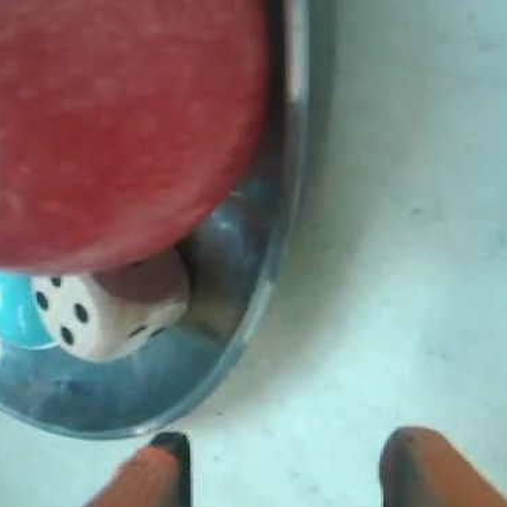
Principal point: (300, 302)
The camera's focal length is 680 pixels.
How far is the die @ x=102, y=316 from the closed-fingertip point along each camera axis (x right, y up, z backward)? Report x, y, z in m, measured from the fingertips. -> (-0.047, 0.028, -0.042)
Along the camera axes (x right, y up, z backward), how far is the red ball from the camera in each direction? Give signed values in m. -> (-0.035, 0.024, -0.099)
